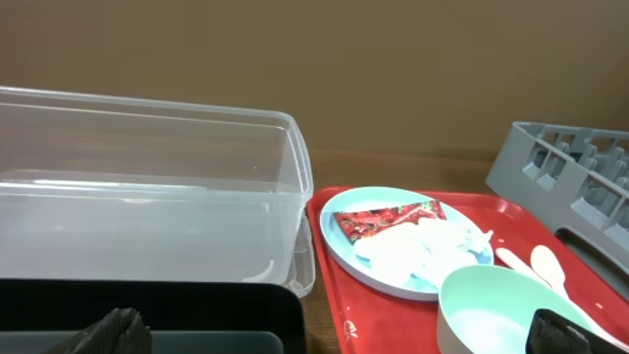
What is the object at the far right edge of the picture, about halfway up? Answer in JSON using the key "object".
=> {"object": "grey plastic rack with slots"}
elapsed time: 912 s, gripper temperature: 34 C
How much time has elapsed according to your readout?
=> The elapsed time is 912 s.
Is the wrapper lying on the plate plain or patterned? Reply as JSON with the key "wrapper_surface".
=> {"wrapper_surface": "patterned"}
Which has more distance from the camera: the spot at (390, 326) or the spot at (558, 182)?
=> the spot at (558, 182)
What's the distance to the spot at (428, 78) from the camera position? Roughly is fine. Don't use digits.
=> five hundred ninety-nine millimetres
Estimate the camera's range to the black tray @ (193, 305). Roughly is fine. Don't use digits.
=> two hundred eighty-nine millimetres
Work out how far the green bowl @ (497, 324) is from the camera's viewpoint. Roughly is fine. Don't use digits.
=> three hundred twenty-one millimetres
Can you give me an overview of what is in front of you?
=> A large clear plastic container sits on the left, behind a black tray or bin, on a brown wooden surface. On the right, a red tray holds a pale blue plate with a red patterned wrapper and crumpled white material on it, along with a pale green bowl and white spoon-like utensils. A grey plastic rack stands at the far right, and the background is a plain brown wall.
